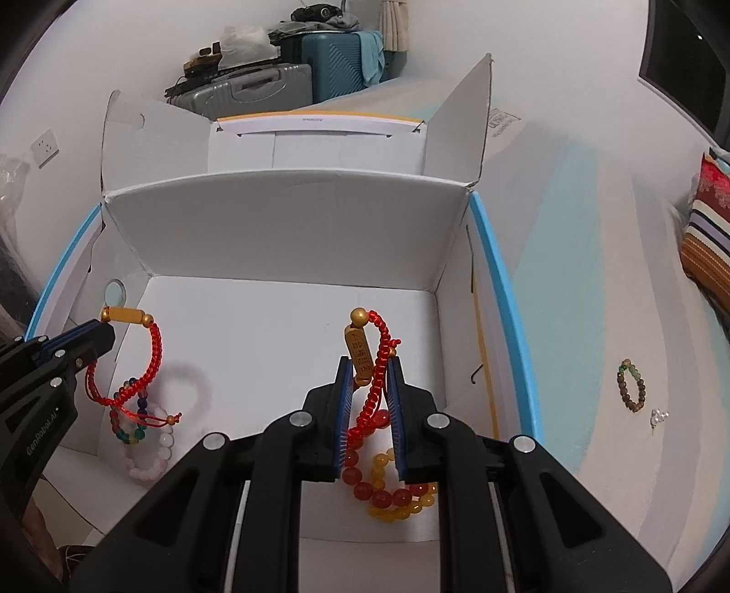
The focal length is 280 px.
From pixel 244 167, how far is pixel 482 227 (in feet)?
1.224

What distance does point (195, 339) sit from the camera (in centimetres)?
22.1

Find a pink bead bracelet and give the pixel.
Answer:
[164, 449]

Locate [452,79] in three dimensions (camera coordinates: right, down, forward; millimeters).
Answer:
(338, -926, 896)

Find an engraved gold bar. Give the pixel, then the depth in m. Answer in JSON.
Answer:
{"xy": [358, 354], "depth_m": 0.119}

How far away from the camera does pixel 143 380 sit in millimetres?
108

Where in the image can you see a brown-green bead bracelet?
(632, 386)

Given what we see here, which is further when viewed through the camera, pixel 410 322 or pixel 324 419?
pixel 410 322

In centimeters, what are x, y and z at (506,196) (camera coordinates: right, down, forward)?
(23.4, -17.5, 42.9)

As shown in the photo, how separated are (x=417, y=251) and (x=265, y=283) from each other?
149 millimetres

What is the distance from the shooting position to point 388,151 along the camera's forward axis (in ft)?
1.214

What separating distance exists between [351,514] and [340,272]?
0.658ft

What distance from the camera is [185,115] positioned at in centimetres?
26.3

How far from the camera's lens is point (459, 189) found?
0.177 m

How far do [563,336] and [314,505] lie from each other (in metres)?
0.284

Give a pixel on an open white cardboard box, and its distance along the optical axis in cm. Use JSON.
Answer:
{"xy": [283, 228], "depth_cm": 21.2}

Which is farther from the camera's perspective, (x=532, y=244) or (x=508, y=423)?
(x=532, y=244)

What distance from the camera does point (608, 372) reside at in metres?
0.222

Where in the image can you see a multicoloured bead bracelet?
(126, 424)

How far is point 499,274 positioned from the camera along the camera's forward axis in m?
0.133

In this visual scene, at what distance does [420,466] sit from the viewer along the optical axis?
63 mm

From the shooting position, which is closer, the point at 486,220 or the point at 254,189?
the point at 486,220
